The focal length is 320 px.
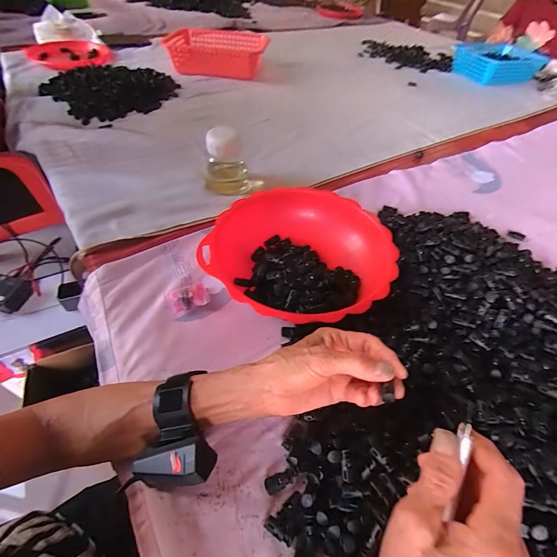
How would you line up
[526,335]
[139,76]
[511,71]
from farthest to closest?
[511,71], [139,76], [526,335]

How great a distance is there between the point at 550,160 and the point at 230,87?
2.732ft

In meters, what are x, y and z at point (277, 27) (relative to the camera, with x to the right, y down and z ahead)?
(-0.005, -1.121, 1.447)

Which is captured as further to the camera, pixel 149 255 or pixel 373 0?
pixel 373 0

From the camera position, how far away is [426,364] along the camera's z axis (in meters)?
0.35

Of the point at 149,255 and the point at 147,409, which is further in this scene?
the point at 149,255

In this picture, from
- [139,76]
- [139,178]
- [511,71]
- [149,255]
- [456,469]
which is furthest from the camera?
[511,71]

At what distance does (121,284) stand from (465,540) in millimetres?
452

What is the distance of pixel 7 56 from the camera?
933mm

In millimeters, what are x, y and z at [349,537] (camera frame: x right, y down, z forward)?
(59, 216, 270)

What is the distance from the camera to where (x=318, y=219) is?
19.41 inches

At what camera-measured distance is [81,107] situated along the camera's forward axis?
743 millimetres

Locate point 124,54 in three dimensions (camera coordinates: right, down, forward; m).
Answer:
(-0.491, -0.712, 1.033)

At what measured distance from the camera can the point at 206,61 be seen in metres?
0.99

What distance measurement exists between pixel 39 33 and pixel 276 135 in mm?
871

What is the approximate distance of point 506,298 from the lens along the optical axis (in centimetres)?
40.9

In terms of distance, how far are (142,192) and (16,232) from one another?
1.530ft

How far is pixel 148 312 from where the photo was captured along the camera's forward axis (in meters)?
0.43

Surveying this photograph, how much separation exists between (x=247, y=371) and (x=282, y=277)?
0.17 m

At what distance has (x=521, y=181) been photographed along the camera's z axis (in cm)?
68.5

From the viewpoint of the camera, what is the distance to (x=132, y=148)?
68.4 centimetres

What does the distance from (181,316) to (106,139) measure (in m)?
0.49

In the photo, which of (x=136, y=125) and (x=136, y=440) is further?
(x=136, y=125)
